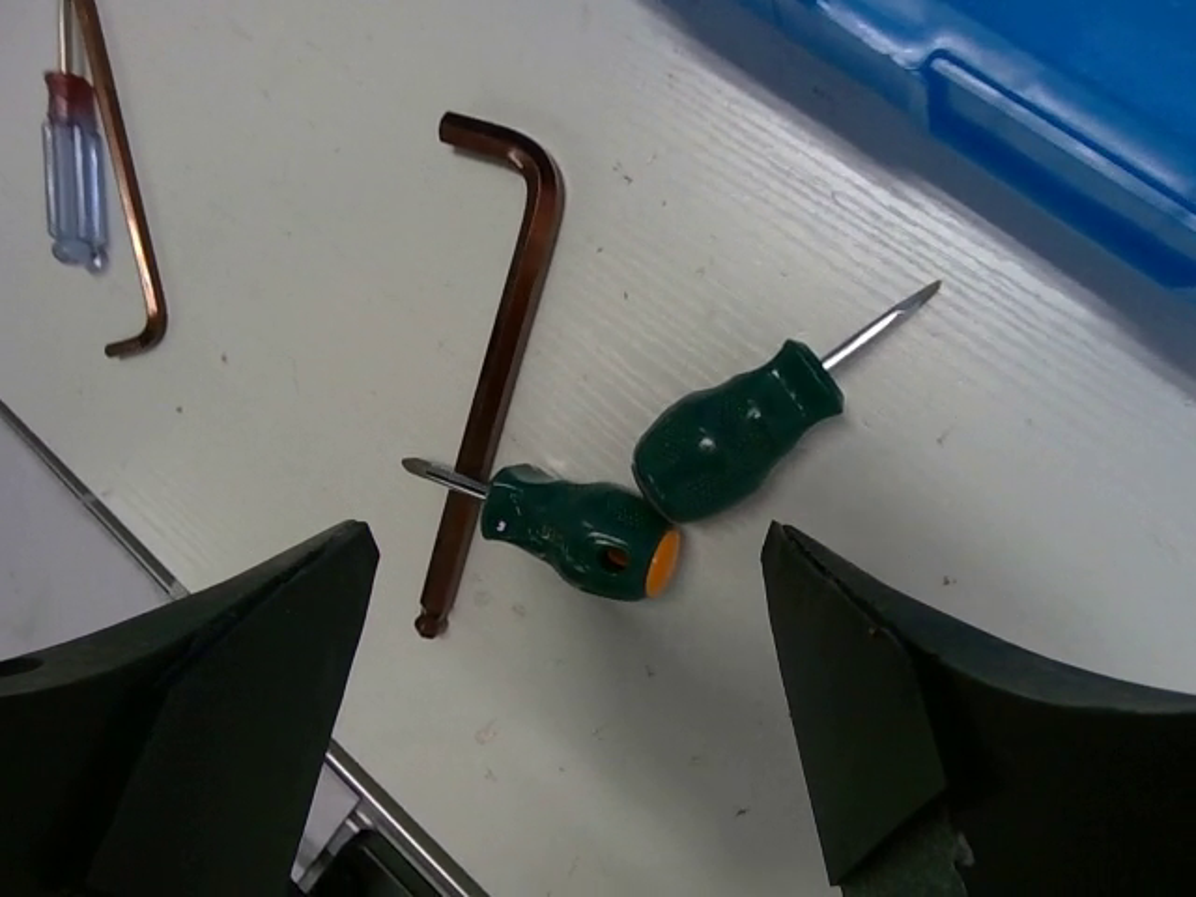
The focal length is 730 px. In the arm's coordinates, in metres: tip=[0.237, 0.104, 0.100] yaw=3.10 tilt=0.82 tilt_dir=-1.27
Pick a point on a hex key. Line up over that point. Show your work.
Hex key: pixel (483, 139)
Going straight down, the gripper lands at: (651, 493)
Error right in the picture ~ -0.063 m
Error up in the picture ~ 0.107 m
Picture right, in the arm's axes = (cos(yaw), sin(yaw)) = (cos(3.10), sin(3.10)) = (-0.999, 0.042)
Picture up, in the arm's axes = (-sin(yaw), cos(yaw)) = (-0.042, -0.999)
Move = error right * picture right + error up * picture up = -0.063 * (-0.999, 0.042) + 0.107 * (-0.042, -0.999) = (0.058, -0.110) m
New position = tip + move = (0.237, 0.104) + (0.058, -0.110) = (0.295, -0.006) m
Length of the move = sqrt(0.058**2 + (-0.110)**2) = 0.124 m
Lined up before the move (within 0.02 m)? 0.124 >= 0.02, so no
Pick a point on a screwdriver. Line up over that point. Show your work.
Screwdriver: pixel (707, 453)
Going straight down, the gripper lands at: (651, 493)
Error right in the picture ~ 0.015 m
Error up in the picture ~ 0.013 m
Picture right, in the arm's axes = (cos(yaw), sin(yaw)) = (cos(3.10), sin(3.10)) = (-0.999, 0.042)
Picture up, in the arm's axes = (-sin(yaw), cos(yaw)) = (-0.042, -0.999)
Move = error right * picture right + error up * picture up = 0.015 * (-0.999, 0.042) + 0.013 * (-0.042, -0.999) = (-0.016, -0.012) m
New position = tip + move = (0.237, 0.104) + (-0.016, -0.012) = (0.221, 0.092) m
Length of the move = sqrt((-0.016)**2 + (-0.012)**2) = 0.02000 m
Lined up before the move (within 0.02 m)? 0.02000 >= 0.02, so no
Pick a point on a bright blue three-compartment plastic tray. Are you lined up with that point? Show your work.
Bright blue three-compartment plastic tray: pixel (1066, 94)
Going straight down, the gripper lands at: (651, 493)
Error right in the picture ~ 0.089 m
Error up in the picture ~ 0.088 m
Picture right, in the arm's axes = (cos(yaw), sin(yaw)) = (cos(3.10), sin(3.10)) = (-0.999, 0.042)
Picture up, in the arm's axes = (-sin(yaw), cos(yaw)) = (-0.042, -0.999)
Move = error right * picture right + error up * picture up = 0.089 * (-0.999, 0.042) + 0.088 * (-0.042, -0.999) = (-0.093, -0.084) m
New position = tip + move = (0.237, 0.104) + (-0.093, -0.084) = (0.144, 0.020) m
Length of the move = sqrt((-0.093)**2 + (-0.084)**2) = 0.125 m
Lined up (within 0.02 m)? 0.125 >= 0.02, so no
